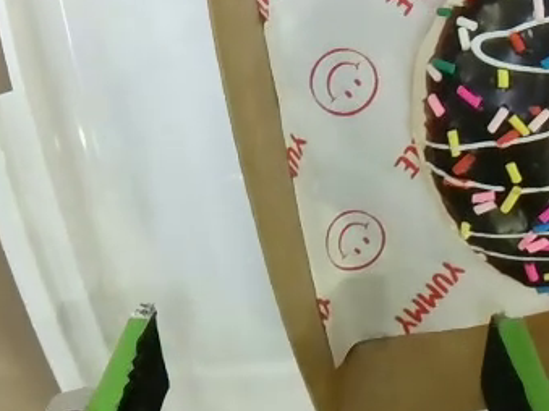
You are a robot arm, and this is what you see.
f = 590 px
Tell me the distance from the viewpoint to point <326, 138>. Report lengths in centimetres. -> The depth is 15.2 centimetres.
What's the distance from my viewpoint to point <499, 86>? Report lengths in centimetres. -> About 11.3 centimetres from the camera.
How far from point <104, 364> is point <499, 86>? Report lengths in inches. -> About 5.2 inches, straight-line.
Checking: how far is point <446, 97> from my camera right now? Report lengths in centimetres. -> Point <446, 97> sits about 12.0 centimetres away.
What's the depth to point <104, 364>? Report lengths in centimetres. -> Around 16.5 centimetres.
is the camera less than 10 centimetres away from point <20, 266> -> No
